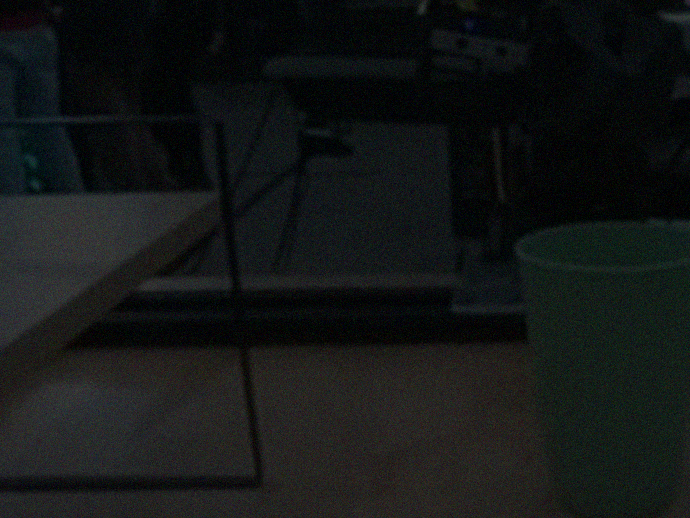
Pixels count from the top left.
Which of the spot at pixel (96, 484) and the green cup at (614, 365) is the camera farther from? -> spot at pixel (96, 484)
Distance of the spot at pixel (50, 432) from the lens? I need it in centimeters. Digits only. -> 66.5
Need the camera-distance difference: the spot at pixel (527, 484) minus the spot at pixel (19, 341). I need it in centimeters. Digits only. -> 20.2
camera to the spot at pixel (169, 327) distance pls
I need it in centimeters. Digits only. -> 80.6
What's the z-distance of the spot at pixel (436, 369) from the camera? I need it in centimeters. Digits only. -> 71.0
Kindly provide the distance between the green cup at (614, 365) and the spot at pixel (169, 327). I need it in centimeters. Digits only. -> 40.9
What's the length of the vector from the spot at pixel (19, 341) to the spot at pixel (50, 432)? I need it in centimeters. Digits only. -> 34.3
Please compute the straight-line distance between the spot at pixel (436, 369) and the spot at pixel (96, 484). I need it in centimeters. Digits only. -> 22.3
